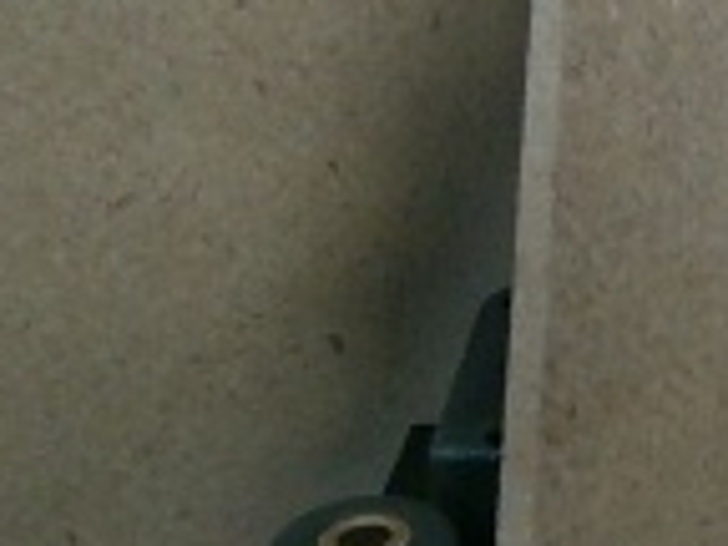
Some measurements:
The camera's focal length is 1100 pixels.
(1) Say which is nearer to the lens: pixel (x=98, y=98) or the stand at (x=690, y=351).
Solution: Looks like the stand at (x=690, y=351).
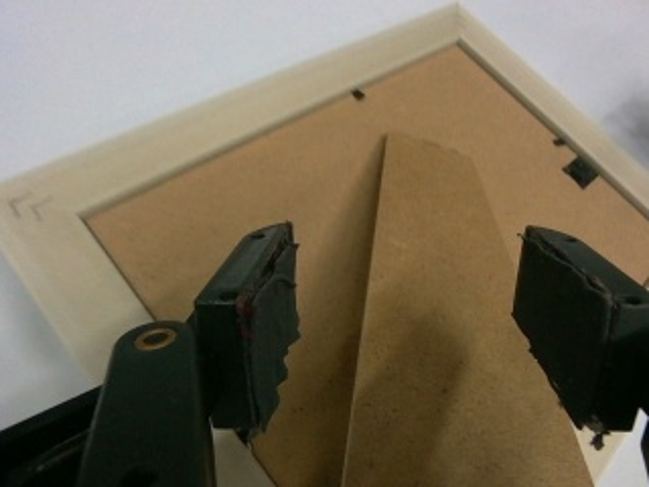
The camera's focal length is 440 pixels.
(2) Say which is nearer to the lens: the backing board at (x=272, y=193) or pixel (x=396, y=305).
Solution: Looks like pixel (x=396, y=305).
